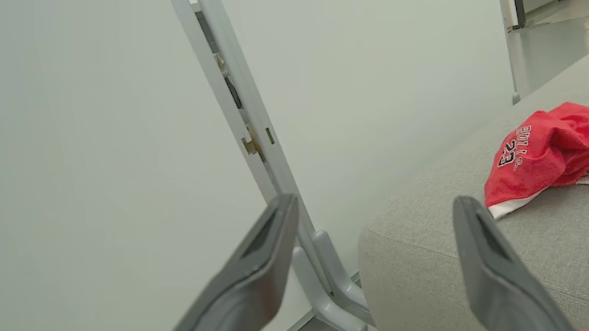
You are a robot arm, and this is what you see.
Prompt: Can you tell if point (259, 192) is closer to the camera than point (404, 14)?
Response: Yes.

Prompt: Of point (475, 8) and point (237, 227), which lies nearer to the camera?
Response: Point (237, 227).

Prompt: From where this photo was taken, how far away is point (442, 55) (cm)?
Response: 108.7 centimeters.

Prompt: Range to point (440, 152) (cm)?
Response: 110.4 centimeters.

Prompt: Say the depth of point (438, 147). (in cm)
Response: 109.5 centimeters.

